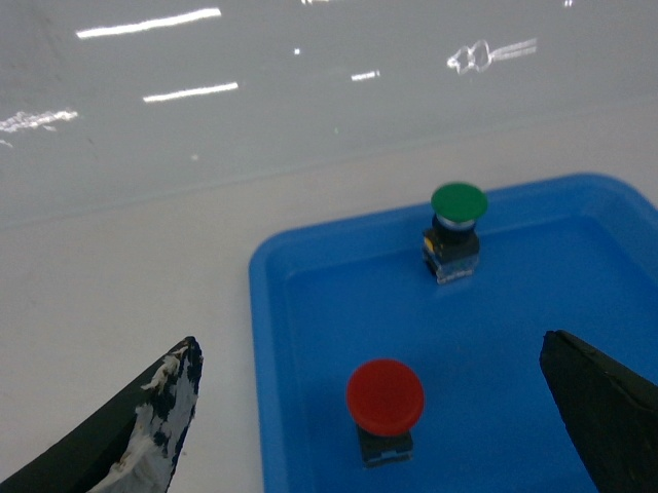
pre-approach gripper alignment for the red button @ [386, 400]	Right 1.5cm; down 9.1cm
end effector to the red button @ [386, 400] axial	6.1cm
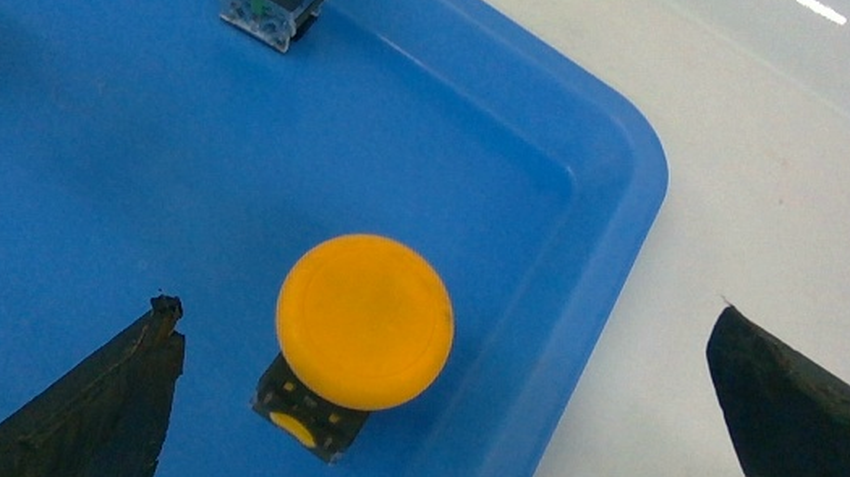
pre-approach gripper alignment for the yellow button	Left 1.4cm; down 2.4cm
end effector to the yellow button axial	2.5cm
